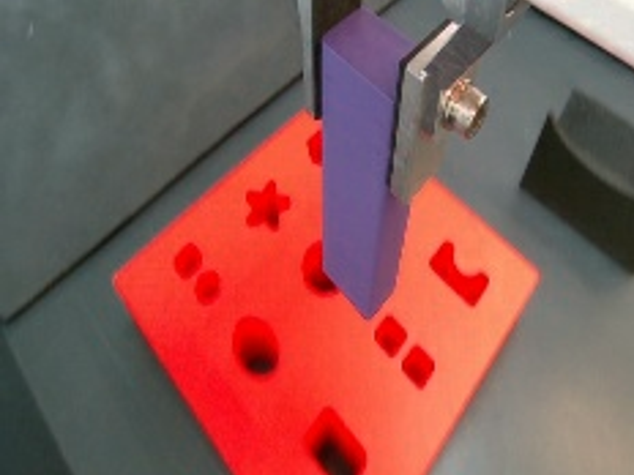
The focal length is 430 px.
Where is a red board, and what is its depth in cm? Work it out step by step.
Position in the image: (329, 419)
Edges: (214, 442), (475, 214)
Size in the image = sqrt((475 - 214)^2 + (442 - 214)^2) = 347 px
Actual size ≈ 23.4 cm
Depth = focal length * actual size / size in the image = 430 * 23.4 / 347 = 29.0 cm
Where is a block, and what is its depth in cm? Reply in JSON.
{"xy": [362, 222], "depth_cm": 17.5}
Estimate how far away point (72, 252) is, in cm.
36.8
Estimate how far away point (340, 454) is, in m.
0.305
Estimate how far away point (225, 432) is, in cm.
26.7
